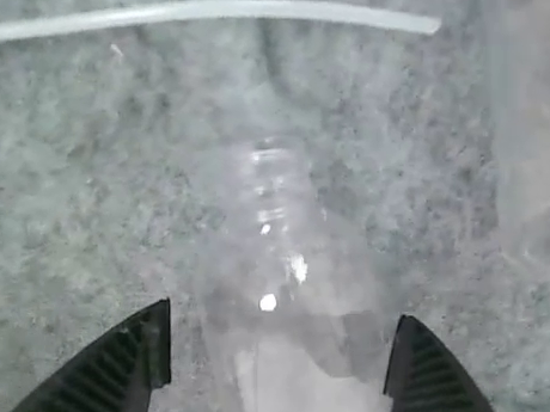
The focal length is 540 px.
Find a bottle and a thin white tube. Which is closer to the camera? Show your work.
Bottle: pixel (292, 313), depth ≈ 15.3 cm
Thin white tube: pixel (337, 13), depth ≈ 12.2 cm
Depths: 12.2 < 15.3
Closer: thin white tube
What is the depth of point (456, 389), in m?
0.10
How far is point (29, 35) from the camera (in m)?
0.12
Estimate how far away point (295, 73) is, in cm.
12.7
